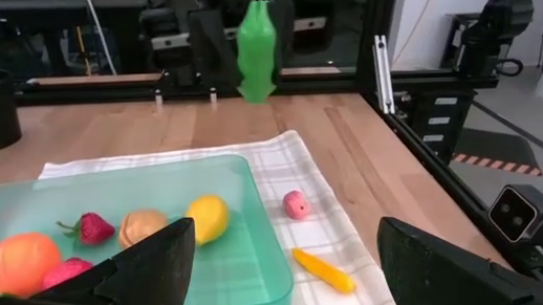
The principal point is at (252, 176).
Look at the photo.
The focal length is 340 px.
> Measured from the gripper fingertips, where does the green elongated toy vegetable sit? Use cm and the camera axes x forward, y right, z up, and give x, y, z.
14.6, -0.7, 12.6
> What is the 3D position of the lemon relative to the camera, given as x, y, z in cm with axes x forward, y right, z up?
33.1, -4.2, -3.3
